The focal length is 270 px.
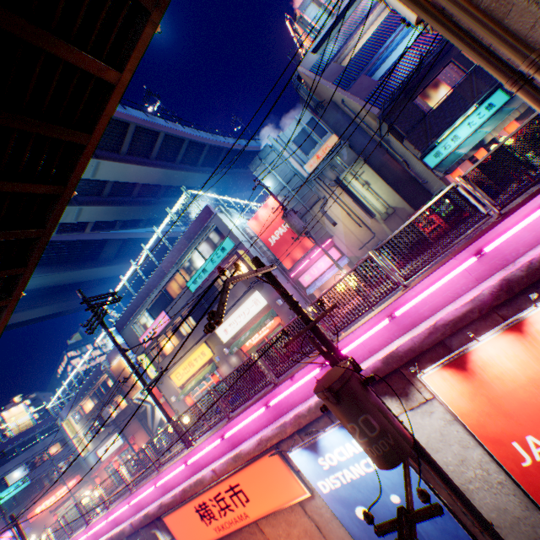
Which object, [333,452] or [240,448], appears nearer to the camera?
[333,452]

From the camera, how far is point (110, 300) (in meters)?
13.8

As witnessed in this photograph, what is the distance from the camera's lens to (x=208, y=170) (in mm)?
36906

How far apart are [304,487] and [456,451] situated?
4.32m

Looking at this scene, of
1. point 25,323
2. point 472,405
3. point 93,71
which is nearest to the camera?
point 472,405

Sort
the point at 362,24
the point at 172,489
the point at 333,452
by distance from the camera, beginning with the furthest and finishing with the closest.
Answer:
the point at 362,24
the point at 172,489
the point at 333,452

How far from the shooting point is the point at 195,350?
2344 cm

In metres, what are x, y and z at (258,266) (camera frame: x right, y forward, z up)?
(-0.26, 6.11, 0.09)

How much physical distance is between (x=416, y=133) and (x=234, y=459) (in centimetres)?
1675

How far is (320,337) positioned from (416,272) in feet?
10.7

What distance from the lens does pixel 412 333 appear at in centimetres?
636

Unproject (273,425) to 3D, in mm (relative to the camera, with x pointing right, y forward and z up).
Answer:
(115, 8180, -4716)

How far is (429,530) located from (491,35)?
9560 mm

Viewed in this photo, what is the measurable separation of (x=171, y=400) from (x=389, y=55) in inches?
1240

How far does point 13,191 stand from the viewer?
6.77m

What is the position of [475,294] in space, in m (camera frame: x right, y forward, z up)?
(4.32, 5.68, -0.51)

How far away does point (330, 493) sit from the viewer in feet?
23.2

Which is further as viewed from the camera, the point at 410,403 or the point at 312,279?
the point at 312,279

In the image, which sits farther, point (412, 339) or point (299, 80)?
point (299, 80)

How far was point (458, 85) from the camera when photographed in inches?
517

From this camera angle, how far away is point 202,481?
9.50 metres

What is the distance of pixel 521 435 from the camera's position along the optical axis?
208 inches

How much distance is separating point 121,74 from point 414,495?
12.1 m
